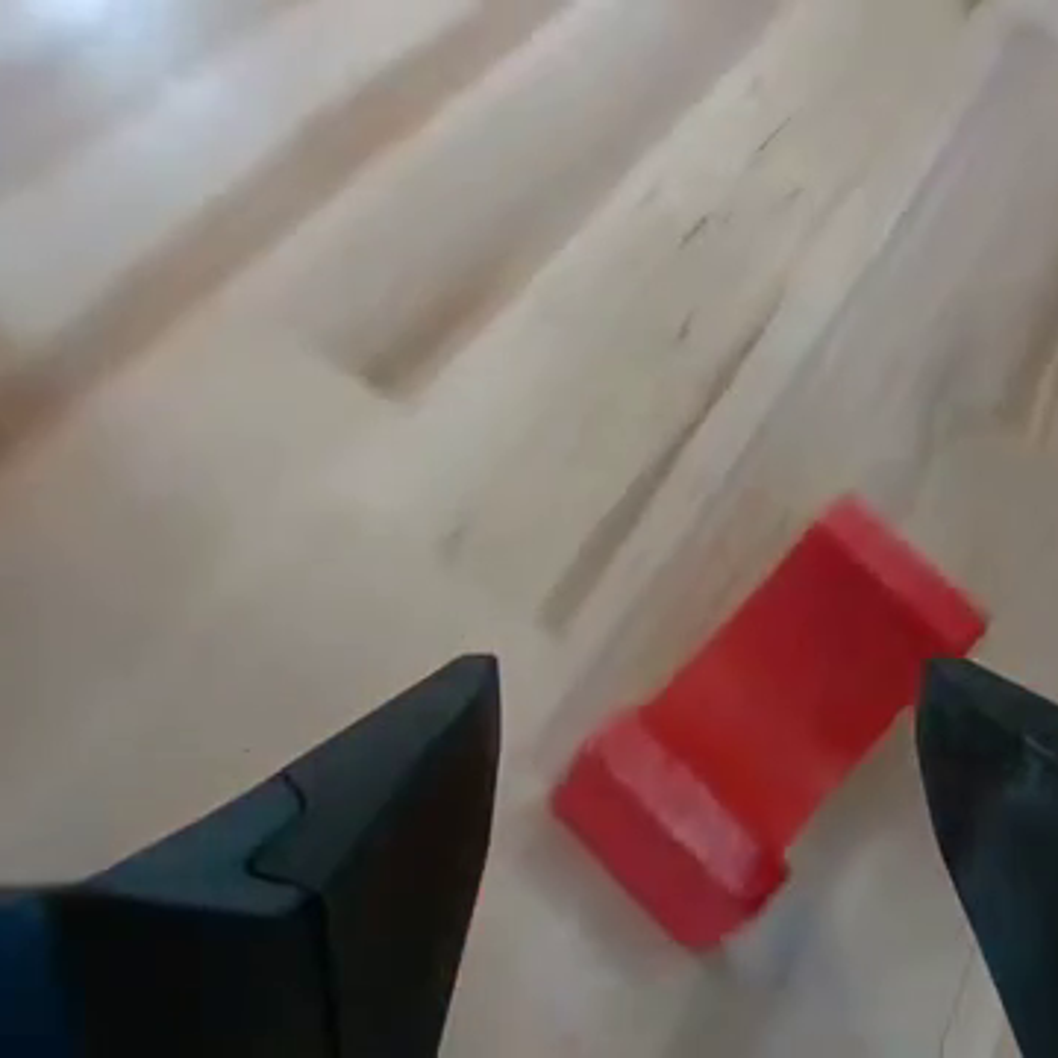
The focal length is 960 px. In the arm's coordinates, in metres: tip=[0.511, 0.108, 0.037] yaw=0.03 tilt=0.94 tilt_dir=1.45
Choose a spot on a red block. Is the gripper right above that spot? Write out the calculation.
Red block: pixel (706, 774)
Spot straight below the gripper: (687, 751)
Offset right in the picture: about 0.005 m
Offset up in the picture: about 0.000 m
Picture right, in the arm's axes = (cos(yaw), sin(yaw)) = (cos(0.03), sin(0.03)) = (1.000, 0.030)
Picture up, in the arm's axes = (-sin(yaw), cos(yaw)) = (-0.030, 1.000)
Move = offset right * picture right + offset up * picture up = 0.005 * (1.000, 0.030) + 0.000 * (-0.030, 1.000) = (0.005, 0.000) m
New position = tip + move = (0.511, 0.108) + (0.005, 0.000) = (0.516, 0.108) m
Distance to move = sqrt(0.005^2 + 0.000^2) = 0.005 m
Lined up (within 0.02 m)? 0.005 < 0.02, so yes
